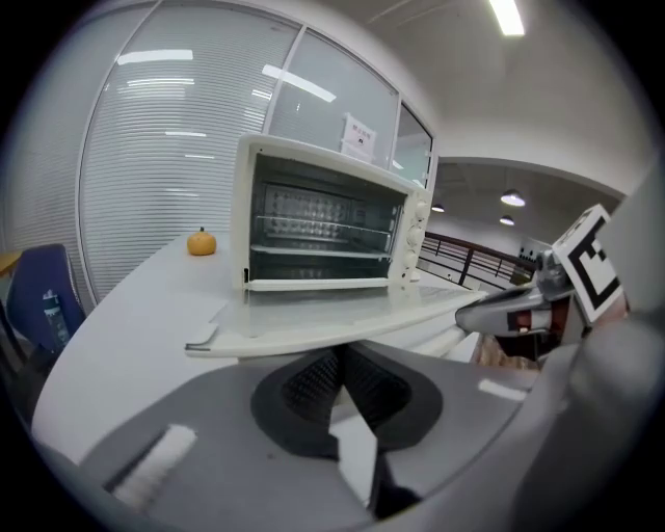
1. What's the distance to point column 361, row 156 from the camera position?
~106 cm.
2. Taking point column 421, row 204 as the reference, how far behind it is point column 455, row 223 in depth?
~439 cm.
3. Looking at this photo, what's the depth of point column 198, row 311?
~19 cm.
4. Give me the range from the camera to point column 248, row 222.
~22 cm.
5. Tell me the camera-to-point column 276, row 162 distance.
~23 cm.
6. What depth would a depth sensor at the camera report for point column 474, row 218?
~417 cm.
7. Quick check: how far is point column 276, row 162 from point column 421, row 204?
~31 cm.
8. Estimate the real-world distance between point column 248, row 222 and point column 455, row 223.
~650 cm.
